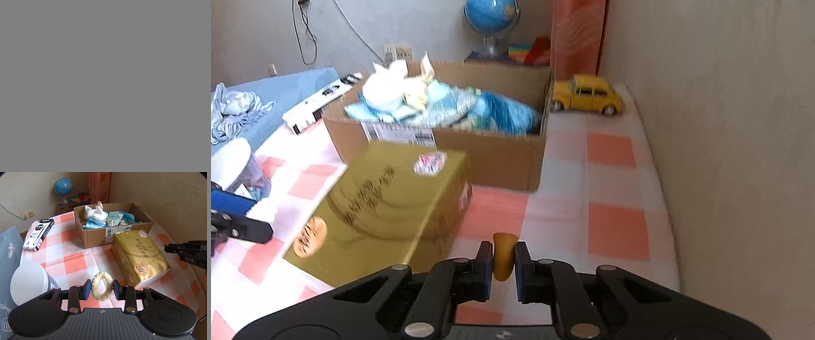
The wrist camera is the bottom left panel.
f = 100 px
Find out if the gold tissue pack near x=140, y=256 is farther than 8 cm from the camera Yes.
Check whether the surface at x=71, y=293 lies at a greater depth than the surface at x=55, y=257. No.
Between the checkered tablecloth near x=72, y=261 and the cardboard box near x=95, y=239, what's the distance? 8.4 cm.
